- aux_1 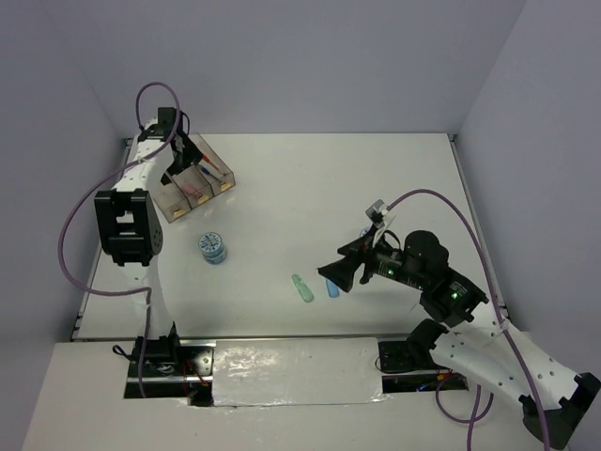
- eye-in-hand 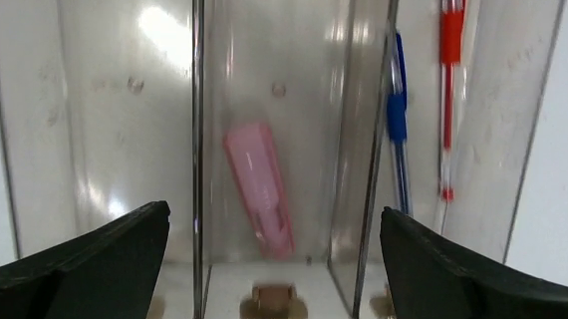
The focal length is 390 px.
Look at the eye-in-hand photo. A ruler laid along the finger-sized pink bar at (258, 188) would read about 8.4 cm.
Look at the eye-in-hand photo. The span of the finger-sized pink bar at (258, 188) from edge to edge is 2.5 cm.
